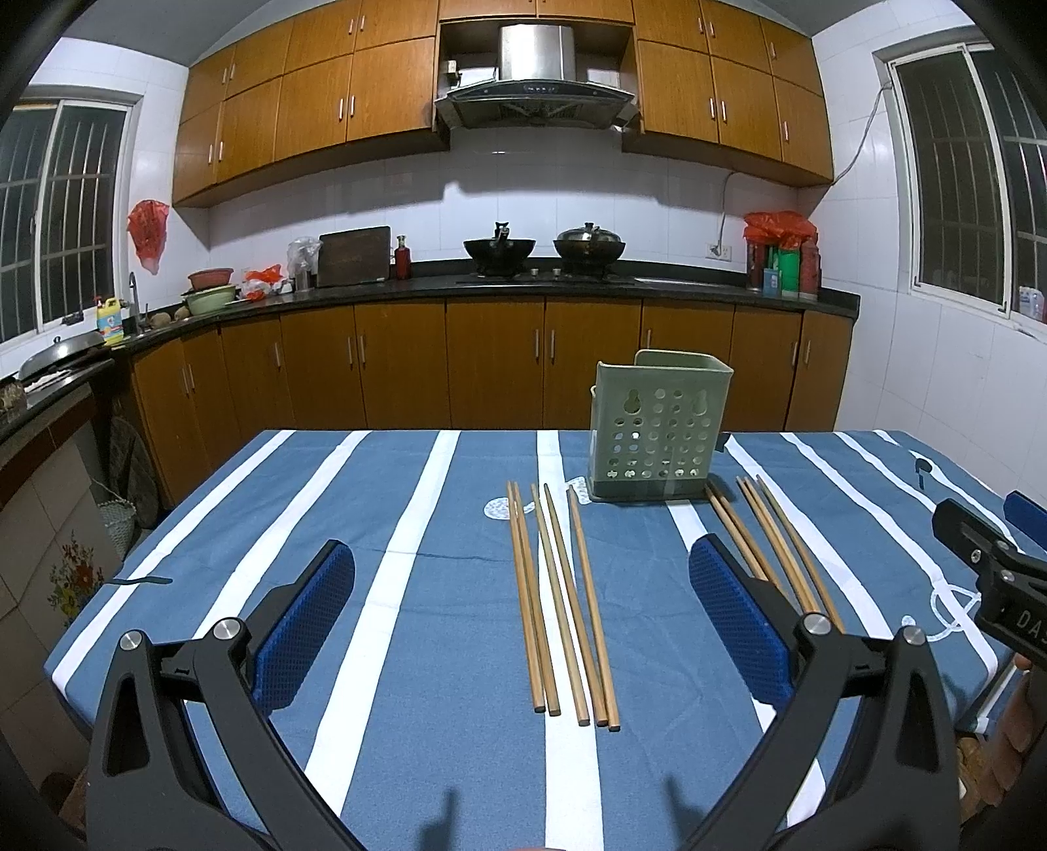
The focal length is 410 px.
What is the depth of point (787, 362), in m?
1.57
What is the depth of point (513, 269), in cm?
166.9
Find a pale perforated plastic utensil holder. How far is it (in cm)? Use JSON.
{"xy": [656, 409], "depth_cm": 36.9}
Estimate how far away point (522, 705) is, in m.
0.20
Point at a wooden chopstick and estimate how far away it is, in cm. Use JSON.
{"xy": [583, 550], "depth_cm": 33.1}
